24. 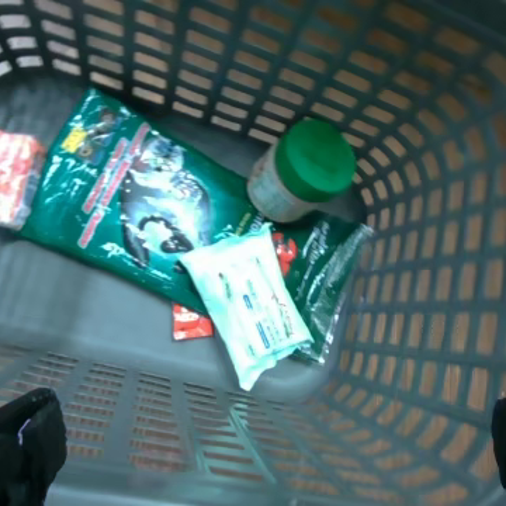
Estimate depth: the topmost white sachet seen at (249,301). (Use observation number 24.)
37.9 cm
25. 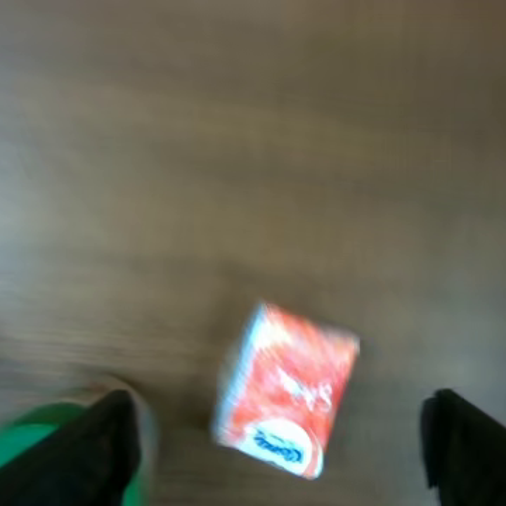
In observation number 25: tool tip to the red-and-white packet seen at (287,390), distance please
11.8 cm
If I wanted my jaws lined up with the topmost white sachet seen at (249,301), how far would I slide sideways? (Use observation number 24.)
left 3.0 cm
